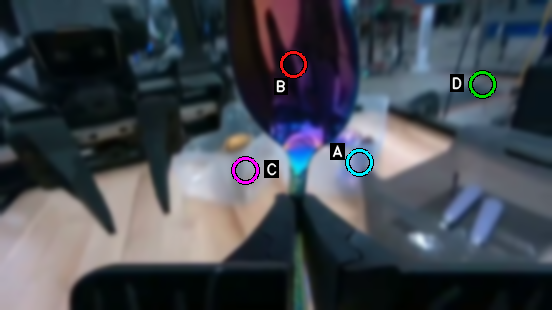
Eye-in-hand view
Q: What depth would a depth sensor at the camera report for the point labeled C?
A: 34.9cm
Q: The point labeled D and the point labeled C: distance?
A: 391.2cm
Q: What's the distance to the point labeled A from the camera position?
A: 32.1cm
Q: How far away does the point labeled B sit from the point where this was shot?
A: 8.7cm
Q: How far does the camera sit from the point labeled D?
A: 324.6cm
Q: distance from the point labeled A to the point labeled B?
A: 25.4cm
